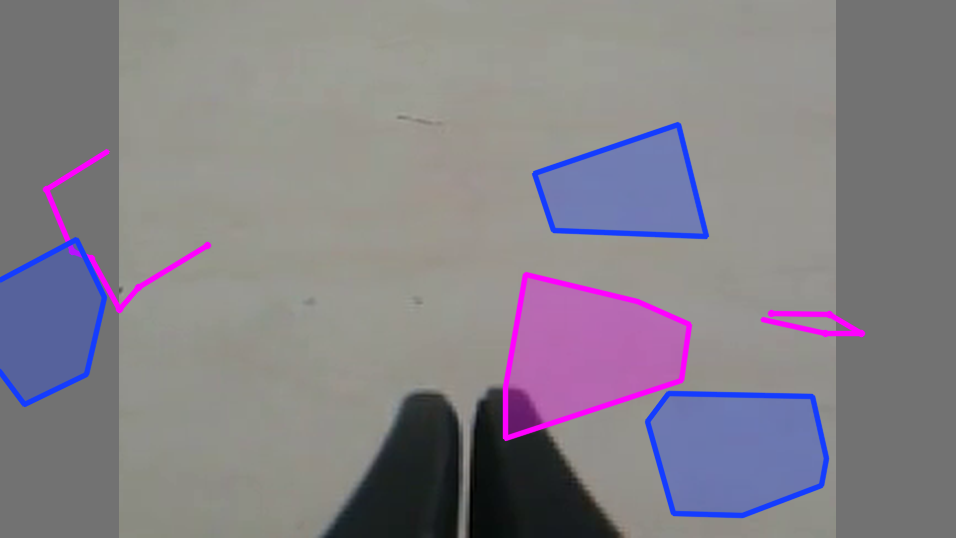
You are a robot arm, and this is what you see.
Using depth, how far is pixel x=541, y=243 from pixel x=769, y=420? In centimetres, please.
11.2cm
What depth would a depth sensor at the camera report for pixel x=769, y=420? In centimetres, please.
33.8cm
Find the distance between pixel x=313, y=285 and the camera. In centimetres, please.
40.6cm
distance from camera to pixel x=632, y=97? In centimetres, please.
48.1cm
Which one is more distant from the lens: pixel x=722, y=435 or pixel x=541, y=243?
Pixel x=541, y=243
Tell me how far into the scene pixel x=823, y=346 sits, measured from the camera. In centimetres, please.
35.8cm
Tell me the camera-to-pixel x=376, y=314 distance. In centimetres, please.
39.0cm
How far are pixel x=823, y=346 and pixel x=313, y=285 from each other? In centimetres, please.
18.1cm
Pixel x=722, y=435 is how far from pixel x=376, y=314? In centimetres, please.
12.8cm
